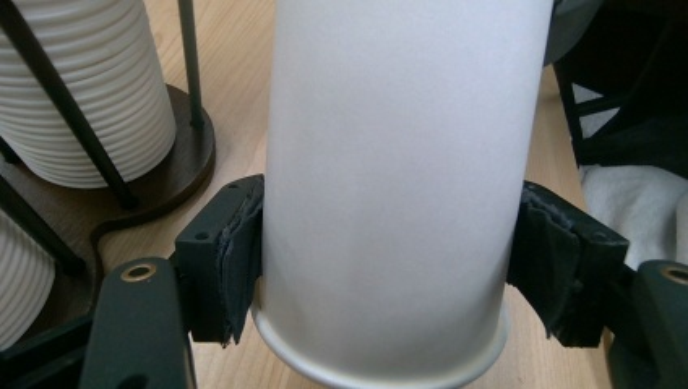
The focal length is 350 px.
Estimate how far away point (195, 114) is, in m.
0.209
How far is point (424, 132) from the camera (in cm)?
6.3
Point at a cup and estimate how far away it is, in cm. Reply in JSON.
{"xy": [398, 177], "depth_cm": 6.5}
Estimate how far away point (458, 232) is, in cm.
6.9
